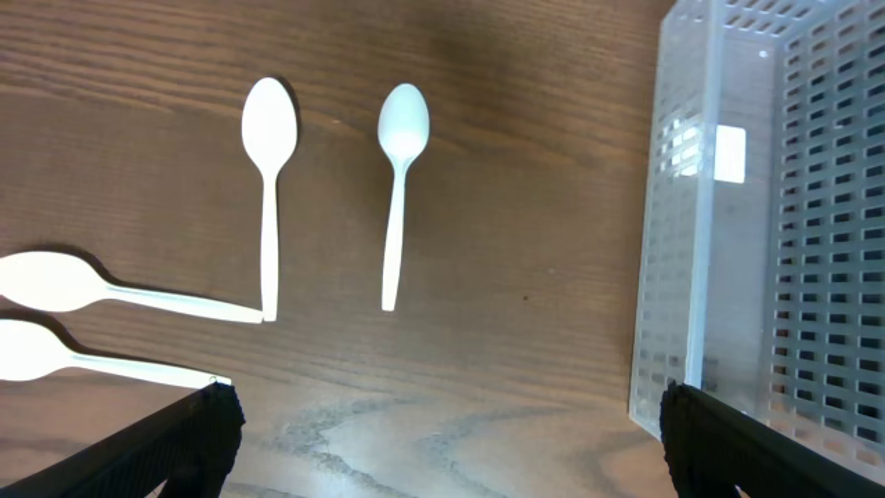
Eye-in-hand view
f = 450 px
On which side of the white plastic spoon located at 35,354, right or left as the camera sees it, should a brace go so it doesn't tip when the gripper pulls it sideways? -> right
Taking x to grow rightward, would the offset dx = x_centre - x_object for the container located at 761,309 be negative or positive? -> negative
